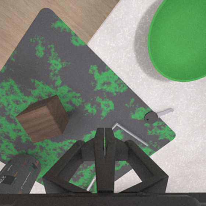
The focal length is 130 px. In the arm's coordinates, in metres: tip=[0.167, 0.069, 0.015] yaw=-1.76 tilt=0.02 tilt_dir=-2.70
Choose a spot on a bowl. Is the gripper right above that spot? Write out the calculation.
Bowl: at (179, 40)
Where the gripper would land: (103, 98)
Error right in the image ≈ 0.113 m
Error up in the image ≈ 0.090 m
Image right, in the arm's axes = (cos(yaw), sin(yaw)) = (cos(-1.76), sin(-1.76)) = (-0.188, -0.982)
Image up, in the arm's axes = (-sin(yaw), cos(yaw)) = (0.982, -0.188)
Move = error right × image right + error up × image up = 0.113 × (-0.188, -0.982) + 0.090 × (0.982, -0.188) = (0.067, -0.128) m
Goal = tip + move = (0.167, 0.069) + (0.067, -0.128) = (0.234, -0.059) m
Distance to move = √(0.067² + (-0.128)²) = 0.144 m
Lined up (within 0.02 m)? 0.144 ≥ 0.02, so no
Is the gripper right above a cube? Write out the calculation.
Cube: at (44, 119)
Where the gripper would land: (103, 98)
Error right in the image ≈ -0.084 m
Error up in the image ≈ -0.011 m
Image right, in the arm's axes = (cos(yaw), sin(yaw)) = (cos(-1.76), sin(-1.76)) = (-0.188, -0.982)
Image up, in the arm's axes = (-sin(yaw), cos(yaw)) = (0.982, -0.188)
Move = error right × image right + error up × image up = -0.084 × (-0.188, -0.982) + (-0.011) × (0.982, -0.188) = (0.005, 0.085) m
Goal = tip + move = (0.167, 0.069) + (0.005, 0.085) = (0.172, 0.154) m
Distance to move = √(0.005² + 0.085²) = 0.085 m
Lined up (within 0.02 m)? 0.085 ≥ 0.02, so no
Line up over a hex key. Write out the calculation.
Hex key: at (129, 133)
Where the gripper would land: (103, 98)
Error right in the image ≈ 0.049 m
Error up in the image ≈ -0.069 m
Image right, in the arm's axes = (cos(yaw), sin(yaw)) = (cos(-1.76), sin(-1.76)) = (-0.188, -0.982)
Image up, in the arm's axes = (-sin(yaw), cos(yaw)) = (0.982, -0.188)
Move = error right × image right + error up × image up = 0.049 × (-0.188, -0.982) + (-0.069) × (0.982, -0.188) = (-0.077, -0.035) m
Goal = tip + move = (0.167, 0.069) + (-0.077, -0.035) = (0.090, 0.034) m
Distance to move = √((-0.077)² + (-0.035)²) = 0.085 m
Lined up before the move (within 0.02 m)? 0.085 ≥ 0.02, so no
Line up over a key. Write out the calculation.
Key: at (155, 116)
Where the gripper would land: (103, 98)
Error right in the image ≈ 0.094 m
Error up in the image ≈ -0.034 m
Image right, in the arm's axes = (cos(yaw), sin(yaw)) = (cos(-1.76), sin(-1.76)) = (-0.188, -0.982)
Image up, in the arm's axes = (-sin(yaw), cos(yaw)) = (0.982, -0.188)
Move = error right × image right + error up × image up = 0.094 × (-0.188, -0.982) + (-0.034) × (0.982, -0.188) = (-0.051, -0.086) m
Goal = tip + move = (0.167, 0.069) + (-0.051, -0.086) = (0.116, -0.017) m
Distance to move = √((-0.051)² + (-0.086)²) = 0.100 m
Lined up before the move (within 0.02 m)? 0.100 ≥ 0.02, so no
